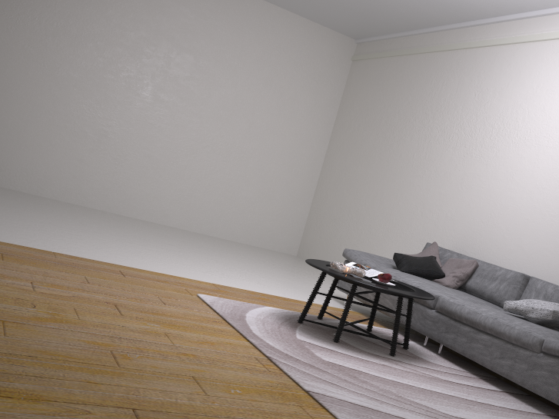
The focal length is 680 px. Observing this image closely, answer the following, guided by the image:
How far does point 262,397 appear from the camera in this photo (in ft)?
9.50

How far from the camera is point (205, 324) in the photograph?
3.97 m

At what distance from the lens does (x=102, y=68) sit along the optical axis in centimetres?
847

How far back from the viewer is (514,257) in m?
5.97

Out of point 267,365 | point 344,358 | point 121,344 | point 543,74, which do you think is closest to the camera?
point 121,344

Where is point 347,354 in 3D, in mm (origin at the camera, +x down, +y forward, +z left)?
(883, 4132, -414)

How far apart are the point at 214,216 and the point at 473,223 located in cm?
388

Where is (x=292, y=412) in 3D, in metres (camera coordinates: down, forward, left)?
(0.84, 2.81, -0.05)

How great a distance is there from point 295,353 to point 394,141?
490 centimetres

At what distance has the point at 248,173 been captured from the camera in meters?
9.38

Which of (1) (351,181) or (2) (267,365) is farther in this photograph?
(1) (351,181)

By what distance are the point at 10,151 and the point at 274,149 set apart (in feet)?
10.8

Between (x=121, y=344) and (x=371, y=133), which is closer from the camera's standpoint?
(x=121, y=344)

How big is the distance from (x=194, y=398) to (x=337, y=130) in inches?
288

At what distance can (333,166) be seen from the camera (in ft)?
31.1

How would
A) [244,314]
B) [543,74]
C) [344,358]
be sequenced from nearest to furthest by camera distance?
[344,358] < [244,314] < [543,74]

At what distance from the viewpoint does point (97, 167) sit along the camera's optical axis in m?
8.62

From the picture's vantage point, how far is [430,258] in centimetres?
610

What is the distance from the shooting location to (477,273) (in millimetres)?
5821

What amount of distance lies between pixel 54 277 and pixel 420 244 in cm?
422

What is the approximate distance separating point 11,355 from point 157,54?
6574 millimetres

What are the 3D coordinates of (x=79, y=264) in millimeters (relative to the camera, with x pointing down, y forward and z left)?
(376, 4748, 1346)

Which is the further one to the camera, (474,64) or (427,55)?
(427,55)
